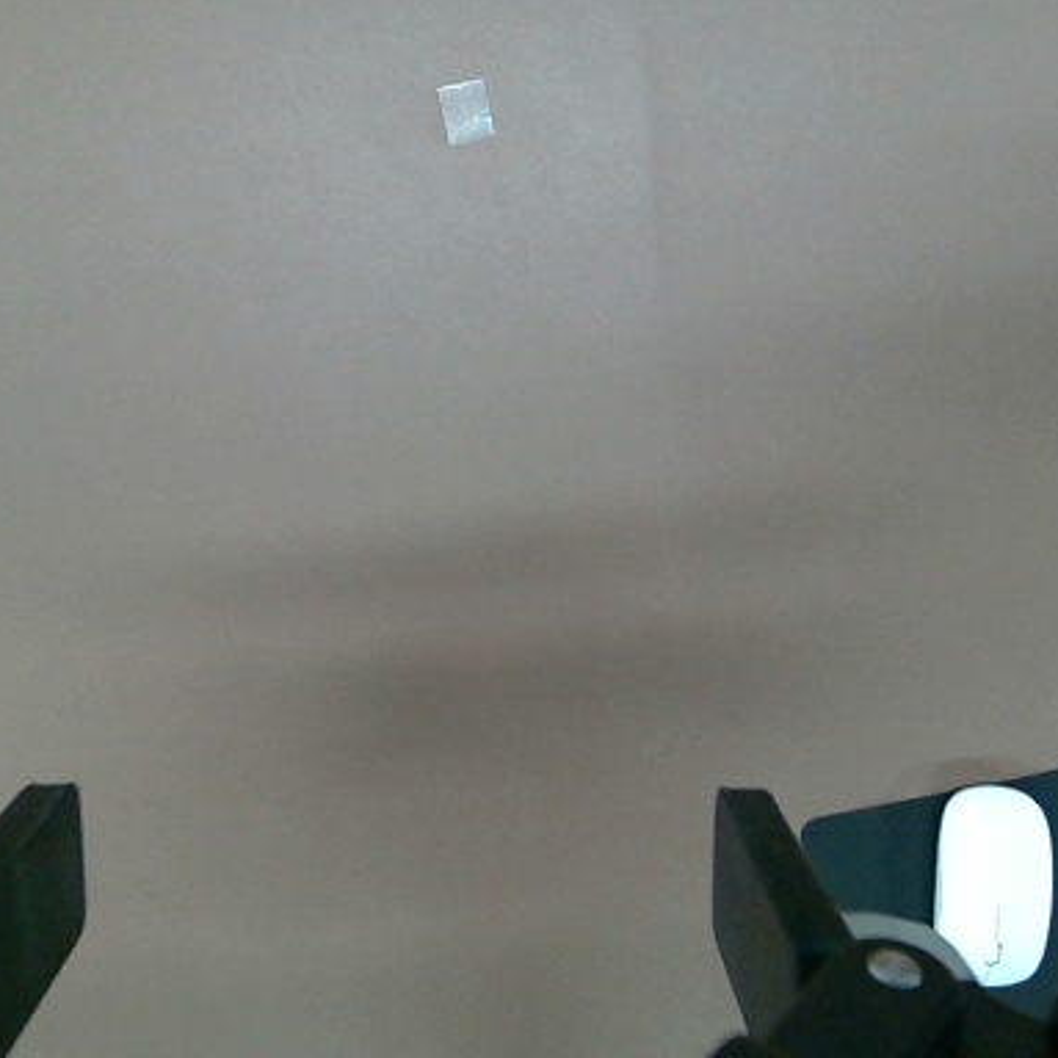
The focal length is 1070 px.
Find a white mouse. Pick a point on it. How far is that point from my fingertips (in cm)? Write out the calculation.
Where the fingertips would meet: at (400, 811), depth ≈ 16.4 cm
White mouse: at (995, 849), depth ≈ 55.8 cm
Ahead = object depth - fingertip depth = 55.8 - 16.4 = 39.4 cm
Right of the fingertips ≈ 28.8 cm
Down from the fingertips ≈ 17.0 cm
Distance = sqrt(ahead^2 + right^2 + down^2) = sqrt(39.4^2 + 28.8^2 + 17.0^2) = 51.7 cm
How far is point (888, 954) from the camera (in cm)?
10.6
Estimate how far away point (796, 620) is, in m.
0.569
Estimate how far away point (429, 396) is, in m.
0.565
